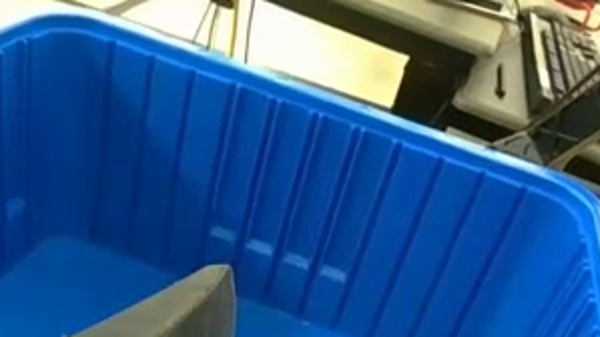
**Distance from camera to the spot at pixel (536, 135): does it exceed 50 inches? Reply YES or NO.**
NO

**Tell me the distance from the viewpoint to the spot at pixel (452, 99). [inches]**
It's roughly 35.1 inches from the lens.

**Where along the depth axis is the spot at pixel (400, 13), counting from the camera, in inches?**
Depth: 34.5 inches.

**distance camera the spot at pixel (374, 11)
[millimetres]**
I'd estimate 881 millimetres.

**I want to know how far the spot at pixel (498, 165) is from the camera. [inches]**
Estimated at 16.3 inches.

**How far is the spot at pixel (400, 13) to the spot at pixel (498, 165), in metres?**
~0.507 metres

